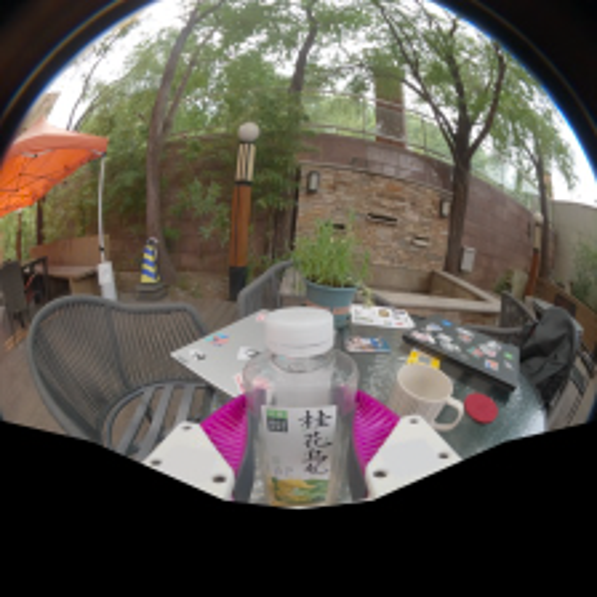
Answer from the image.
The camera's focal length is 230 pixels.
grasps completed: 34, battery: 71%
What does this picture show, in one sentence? It shows a wide-angle view of a gripper around a clear plastic bottle at a patio table, with trees and a stone wall behind.
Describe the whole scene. An outdoor patio has a table with a mug, a potted plant and a sticker-covered dark item on it, with woven chairs around it. A clear bottle with a white cap is in front, between the gripper's magenta fingers. Behind are trees, a stone wall, a lamp post and an orange canopy.
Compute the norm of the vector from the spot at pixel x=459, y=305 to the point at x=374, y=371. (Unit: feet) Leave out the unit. 7.3
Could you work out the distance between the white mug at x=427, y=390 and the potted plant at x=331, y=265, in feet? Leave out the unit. 1.3
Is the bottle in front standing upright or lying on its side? The bottle is upright.
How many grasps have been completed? 34 grasps
